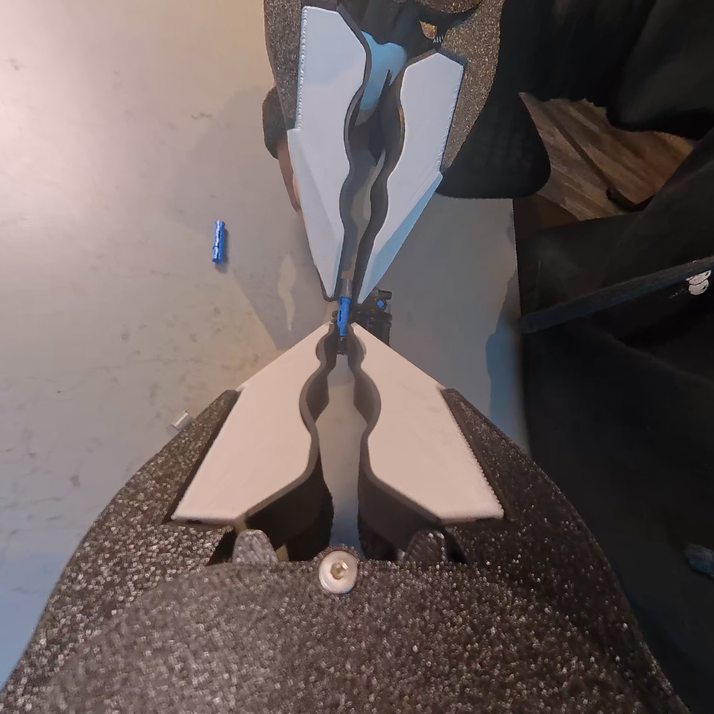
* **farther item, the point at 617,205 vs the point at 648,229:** point at 617,205
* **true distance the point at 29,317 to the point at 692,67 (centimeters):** 44
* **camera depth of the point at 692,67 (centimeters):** 25
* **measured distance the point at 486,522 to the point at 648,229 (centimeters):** 25
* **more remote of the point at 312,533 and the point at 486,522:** point at 312,533
